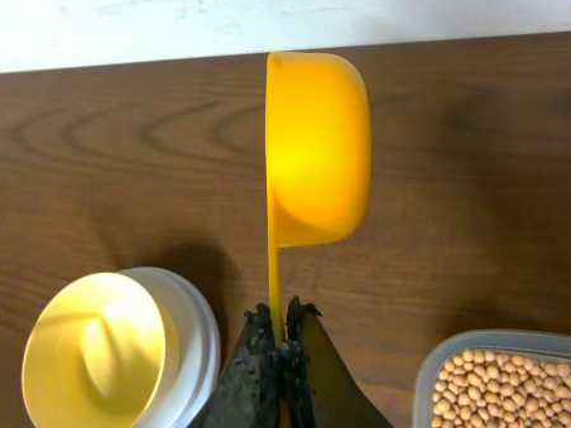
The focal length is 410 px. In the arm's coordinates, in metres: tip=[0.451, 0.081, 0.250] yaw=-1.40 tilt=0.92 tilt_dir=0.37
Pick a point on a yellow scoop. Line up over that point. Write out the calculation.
Yellow scoop: at (337, 145)
Spot straight below the gripper: (351, 387)
Offset right in the picture ≈ 0.020 m, after correcting for the viewing angle (in raw pixels, the point is left of the landing spot)
Offset up in the picture ≈ 0.048 m
Picture right, in the arm's axes = (cos(yaw), sin(yaw)) = (cos(-1.40), sin(-1.40)) = (0.170, -0.985)
Picture up, in the arm's axes = (-sin(yaw), cos(yaw)) = (0.985, 0.170)
Move = offset right × picture right + offset up × picture up = 0.020 × (0.170, -0.985) + 0.048 × (0.985, 0.170) = (0.051, -0.012) m
Goal = tip + move = (0.451, 0.081) + (0.051, -0.012) = (0.502, 0.069) m
Length of the move = √(0.051² + (-0.012)²) = 0.052 m
Lined up before the move (within 0.02 m)? 0.052 ≥ 0.02, so no
